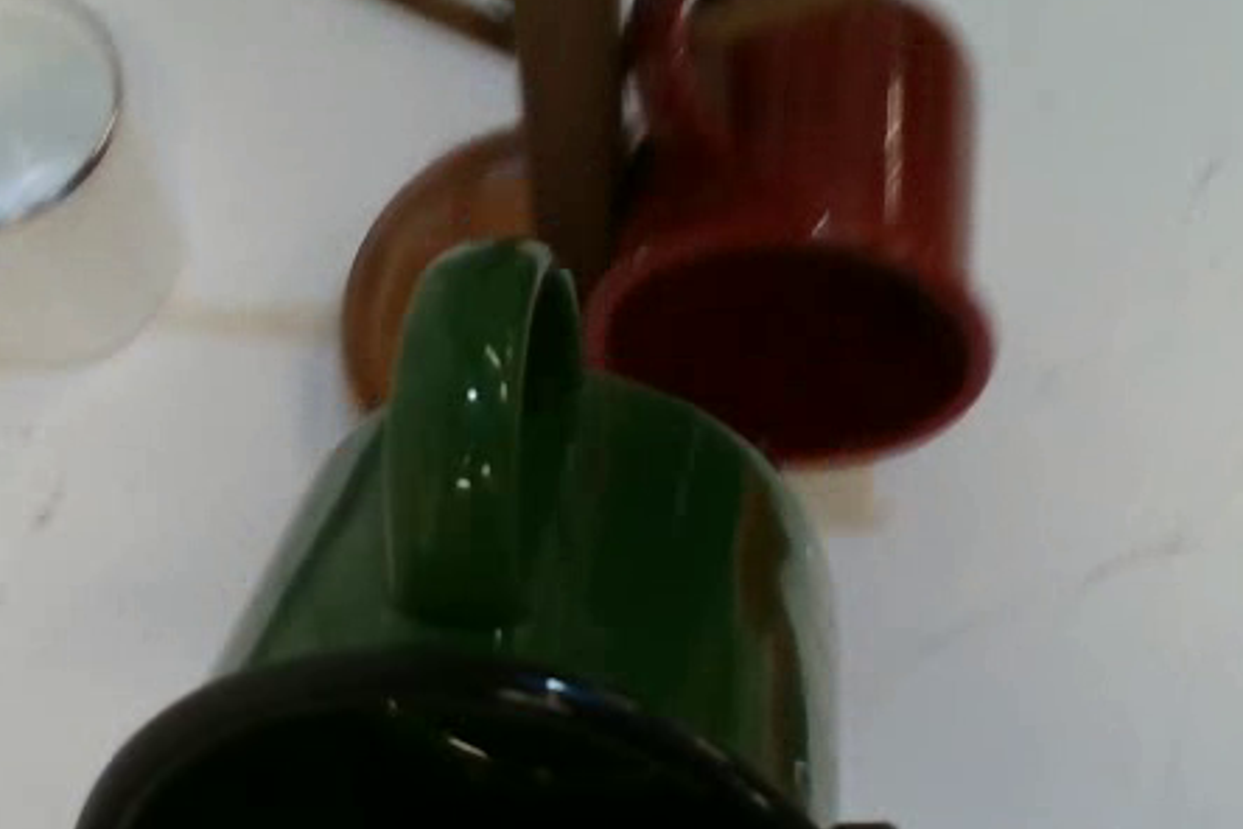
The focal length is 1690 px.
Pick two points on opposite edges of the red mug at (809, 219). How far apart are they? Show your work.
True span ≈ 7.9 cm
Opposite edges: (630, 194), (968, 242)
Span in the image = √((968 − 630)² + (242 − 194)²) = 341 px
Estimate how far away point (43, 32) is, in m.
0.491
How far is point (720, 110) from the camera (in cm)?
38.1
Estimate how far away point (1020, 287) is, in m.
0.517
